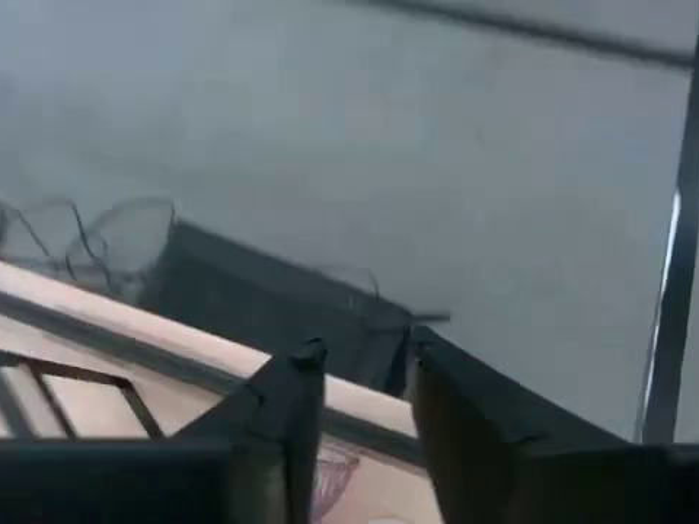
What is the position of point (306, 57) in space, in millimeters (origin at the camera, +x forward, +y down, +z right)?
(1582, -690, -147)

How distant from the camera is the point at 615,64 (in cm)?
156.5

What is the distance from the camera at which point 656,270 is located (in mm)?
1321

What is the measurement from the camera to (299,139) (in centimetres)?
147.0

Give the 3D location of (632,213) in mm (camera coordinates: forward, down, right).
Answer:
(1381, -139, 804)

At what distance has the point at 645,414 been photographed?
47.45 inches

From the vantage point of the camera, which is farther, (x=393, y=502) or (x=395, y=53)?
(x=395, y=53)

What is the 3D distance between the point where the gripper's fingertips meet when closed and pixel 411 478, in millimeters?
332

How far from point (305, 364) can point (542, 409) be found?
38 mm

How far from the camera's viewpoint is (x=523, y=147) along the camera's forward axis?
57.35 inches

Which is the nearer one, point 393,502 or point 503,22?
point 393,502

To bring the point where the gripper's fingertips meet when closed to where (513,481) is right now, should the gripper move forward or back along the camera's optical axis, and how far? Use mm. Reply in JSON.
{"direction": "back", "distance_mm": 51}

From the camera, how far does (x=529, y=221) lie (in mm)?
1371

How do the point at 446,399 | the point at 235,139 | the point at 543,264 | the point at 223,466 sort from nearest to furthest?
the point at 223,466, the point at 446,399, the point at 543,264, the point at 235,139

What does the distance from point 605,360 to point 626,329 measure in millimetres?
106

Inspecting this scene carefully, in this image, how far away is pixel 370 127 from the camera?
1.48m

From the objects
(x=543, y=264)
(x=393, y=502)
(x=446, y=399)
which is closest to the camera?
(x=446, y=399)

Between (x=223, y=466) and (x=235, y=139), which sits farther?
(x=235, y=139)

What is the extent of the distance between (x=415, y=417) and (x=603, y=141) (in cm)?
160.9

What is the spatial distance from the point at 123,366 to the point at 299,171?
1084mm

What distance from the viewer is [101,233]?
4.486 ft

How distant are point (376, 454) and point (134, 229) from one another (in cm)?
121.2

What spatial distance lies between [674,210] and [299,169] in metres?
1.09

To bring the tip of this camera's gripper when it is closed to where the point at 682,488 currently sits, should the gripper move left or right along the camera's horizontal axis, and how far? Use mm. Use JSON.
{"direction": "right", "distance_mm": 21}

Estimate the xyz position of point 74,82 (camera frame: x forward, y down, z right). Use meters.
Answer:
(1.569, -0.622, -0.950)

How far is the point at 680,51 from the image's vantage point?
5.210 feet

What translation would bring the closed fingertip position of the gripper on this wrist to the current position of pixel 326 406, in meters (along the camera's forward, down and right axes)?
(0.299, 0.107, -0.025)
